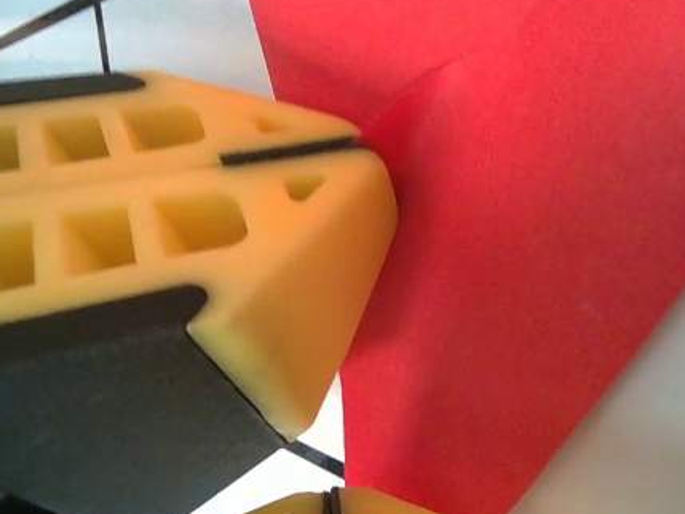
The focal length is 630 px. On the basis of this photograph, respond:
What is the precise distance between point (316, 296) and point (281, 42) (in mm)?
52

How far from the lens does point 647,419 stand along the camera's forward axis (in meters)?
0.08

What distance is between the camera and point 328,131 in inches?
3.53

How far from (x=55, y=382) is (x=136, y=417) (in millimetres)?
12

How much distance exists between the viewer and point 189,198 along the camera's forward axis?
0.08 m

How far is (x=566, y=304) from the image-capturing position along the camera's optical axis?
8.0cm

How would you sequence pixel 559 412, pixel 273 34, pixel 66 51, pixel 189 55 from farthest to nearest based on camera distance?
1. pixel 66 51
2. pixel 189 55
3. pixel 273 34
4. pixel 559 412

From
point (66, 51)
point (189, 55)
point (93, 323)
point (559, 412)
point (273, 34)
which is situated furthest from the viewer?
point (66, 51)

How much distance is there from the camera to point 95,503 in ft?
0.27

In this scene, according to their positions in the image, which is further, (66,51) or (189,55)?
(66,51)

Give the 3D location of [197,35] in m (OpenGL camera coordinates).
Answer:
(-0.030, 0.045, -0.129)

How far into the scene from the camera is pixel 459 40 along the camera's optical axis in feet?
0.28

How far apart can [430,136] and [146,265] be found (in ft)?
0.14

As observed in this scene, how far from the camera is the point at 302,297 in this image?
77 mm

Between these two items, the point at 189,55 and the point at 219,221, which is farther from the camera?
the point at 189,55

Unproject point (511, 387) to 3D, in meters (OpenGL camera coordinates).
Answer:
(0.024, -0.018, -0.088)

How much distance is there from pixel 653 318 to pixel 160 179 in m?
0.06

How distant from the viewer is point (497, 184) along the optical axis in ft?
0.28

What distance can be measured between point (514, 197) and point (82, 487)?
2.63 inches

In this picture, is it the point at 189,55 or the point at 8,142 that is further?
the point at 189,55

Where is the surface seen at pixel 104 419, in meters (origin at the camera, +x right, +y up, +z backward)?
(-0.027, -0.018, -0.069)

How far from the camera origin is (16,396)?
60mm
